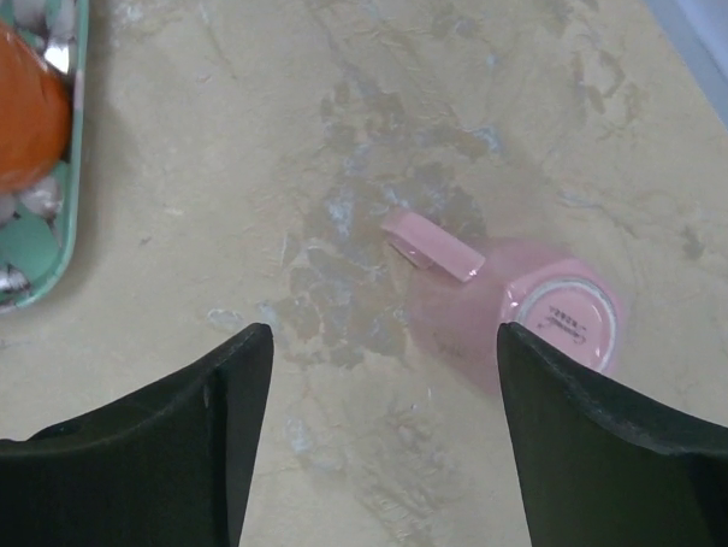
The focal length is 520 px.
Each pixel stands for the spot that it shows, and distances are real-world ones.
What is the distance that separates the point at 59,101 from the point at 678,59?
368mm

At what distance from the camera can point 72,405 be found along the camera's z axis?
0.290 m

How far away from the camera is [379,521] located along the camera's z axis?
319 millimetres

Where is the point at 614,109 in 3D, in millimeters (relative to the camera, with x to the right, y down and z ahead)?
(162, -106, 328)

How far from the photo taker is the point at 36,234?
279 mm

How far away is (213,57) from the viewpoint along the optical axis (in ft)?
0.956

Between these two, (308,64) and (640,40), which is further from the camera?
(640,40)

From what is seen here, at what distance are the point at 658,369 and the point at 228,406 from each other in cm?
32.9

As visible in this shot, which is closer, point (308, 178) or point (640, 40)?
point (308, 178)

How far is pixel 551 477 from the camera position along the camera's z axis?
0.323 ft

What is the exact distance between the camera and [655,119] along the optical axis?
333 mm

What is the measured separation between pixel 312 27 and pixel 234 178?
0.319 ft

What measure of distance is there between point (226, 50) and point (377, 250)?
139 millimetres

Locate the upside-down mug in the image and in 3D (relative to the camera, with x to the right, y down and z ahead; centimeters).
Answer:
(538,312), at (7.2, 1.6, 21.1)

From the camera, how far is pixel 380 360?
0.314 meters

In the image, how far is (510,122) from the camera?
318 millimetres

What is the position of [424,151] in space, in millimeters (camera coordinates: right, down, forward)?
(36, -73, 311)

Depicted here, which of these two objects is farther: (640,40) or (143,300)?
(640,40)
